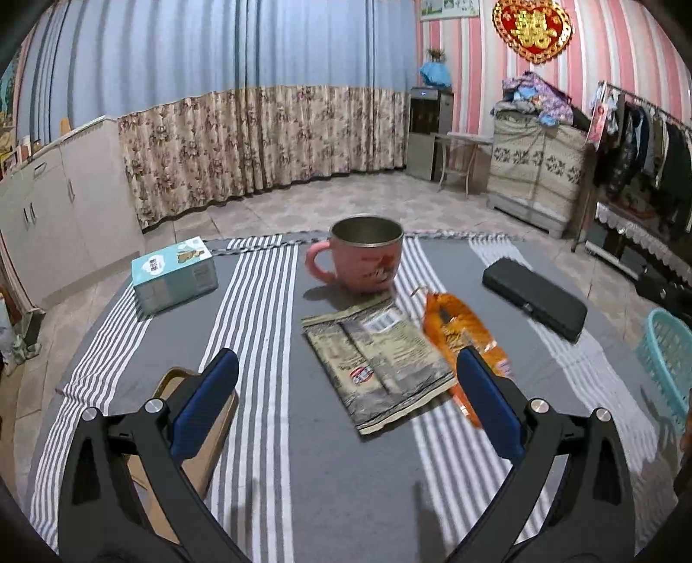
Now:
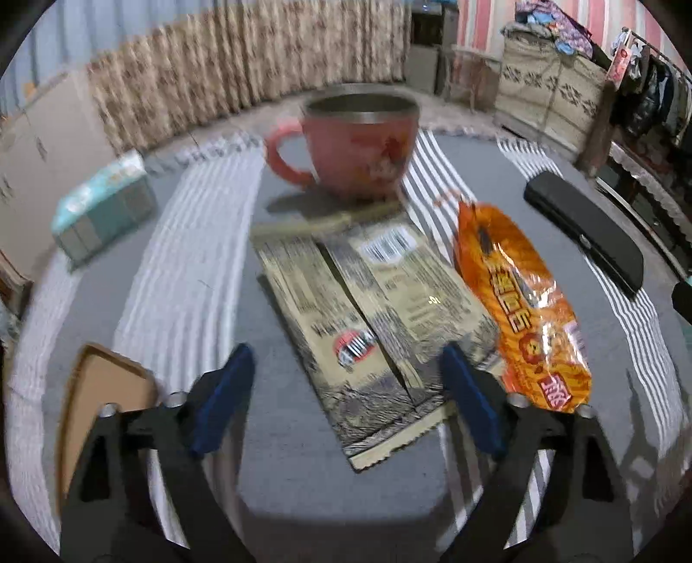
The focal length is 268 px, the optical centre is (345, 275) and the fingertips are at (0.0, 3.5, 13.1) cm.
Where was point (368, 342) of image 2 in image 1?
[368, 372]
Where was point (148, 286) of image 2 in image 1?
[225, 338]
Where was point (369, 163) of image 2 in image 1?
[371, 272]
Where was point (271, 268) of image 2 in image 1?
[313, 337]
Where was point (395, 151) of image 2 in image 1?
[387, 264]
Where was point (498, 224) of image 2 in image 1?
[454, 305]
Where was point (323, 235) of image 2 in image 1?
[343, 314]
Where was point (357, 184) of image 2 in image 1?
[363, 284]
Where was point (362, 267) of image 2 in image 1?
[366, 334]
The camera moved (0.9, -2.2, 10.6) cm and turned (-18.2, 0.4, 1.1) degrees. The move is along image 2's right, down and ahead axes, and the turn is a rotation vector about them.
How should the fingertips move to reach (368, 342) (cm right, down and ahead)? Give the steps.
Match in image 1: (368, 372)
Lens distortion: too large to triangulate
Estimated depth ~ 11.7 cm
Right of the camera = (x - centre x) * depth / focal length = (368 - 345) * 11.7 / 268 = 1.0 cm
Down from the camera = (y - centre y) * depth / focal length = (342 - 275) * 11.7 / 268 = 2.9 cm
Offset = (right, down, depth) - fingertips = (1.0, 2.9, 11.7) - (0.0, 3.5, 13.1) = (1.0, -0.6, -1.4) cm
If I closed now, would that point be between the fingertips? yes
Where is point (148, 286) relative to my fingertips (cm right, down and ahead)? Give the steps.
Match in image 1: (225, 338)
Lens distortion: too large to triangulate
Estimated depth ~ 14.7 cm
Right of the camera ~ -13.4 cm
Down from the camera ~ 0.8 cm
Offset = (right, down, depth) - fingertips = (-13.4, 0.8, 14.7) - (0.0, 3.5, 13.1) = (-13.4, -2.7, 1.6) cm
If I closed now, would that point be between the fingertips? no
